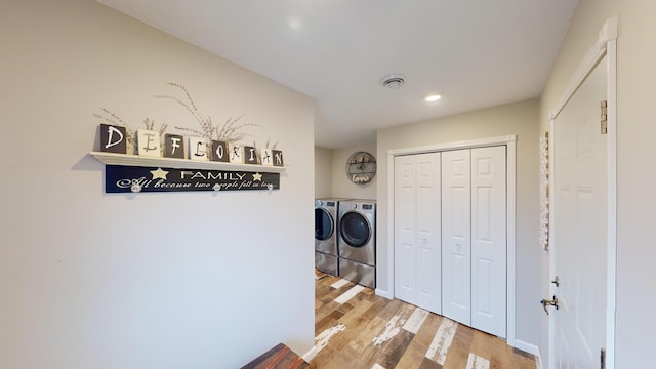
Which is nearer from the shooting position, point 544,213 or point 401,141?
point 544,213

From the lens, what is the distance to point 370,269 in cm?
317

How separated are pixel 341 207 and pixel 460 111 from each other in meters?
1.97

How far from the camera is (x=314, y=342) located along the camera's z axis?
200 centimetres

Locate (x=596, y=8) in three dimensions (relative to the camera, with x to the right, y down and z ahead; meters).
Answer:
(0.94, -0.62, 0.79)

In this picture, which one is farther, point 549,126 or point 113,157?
point 549,126

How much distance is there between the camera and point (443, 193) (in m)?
2.49

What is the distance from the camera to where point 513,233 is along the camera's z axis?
2.08 m

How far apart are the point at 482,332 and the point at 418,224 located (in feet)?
3.90

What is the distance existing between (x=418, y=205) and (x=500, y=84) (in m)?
1.43

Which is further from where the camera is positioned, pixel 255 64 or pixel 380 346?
pixel 380 346

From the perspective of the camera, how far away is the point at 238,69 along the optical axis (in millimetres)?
1455

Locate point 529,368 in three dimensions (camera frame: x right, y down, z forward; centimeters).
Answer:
(163, 149, 181)

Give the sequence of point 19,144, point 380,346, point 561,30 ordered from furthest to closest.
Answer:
point 380,346 → point 561,30 → point 19,144

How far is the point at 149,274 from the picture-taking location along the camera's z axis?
3.62 ft

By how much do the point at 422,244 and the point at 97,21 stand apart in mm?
3070

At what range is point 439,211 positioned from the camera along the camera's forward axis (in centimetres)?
253

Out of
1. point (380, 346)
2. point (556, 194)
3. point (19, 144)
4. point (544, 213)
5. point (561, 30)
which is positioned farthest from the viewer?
point (380, 346)

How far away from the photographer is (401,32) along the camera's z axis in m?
1.15

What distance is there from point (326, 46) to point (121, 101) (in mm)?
1052

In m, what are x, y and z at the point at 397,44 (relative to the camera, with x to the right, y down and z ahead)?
(0.39, -0.78, 1.25)

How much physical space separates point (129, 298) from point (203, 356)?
0.56 m

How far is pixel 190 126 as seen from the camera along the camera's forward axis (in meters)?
1.24
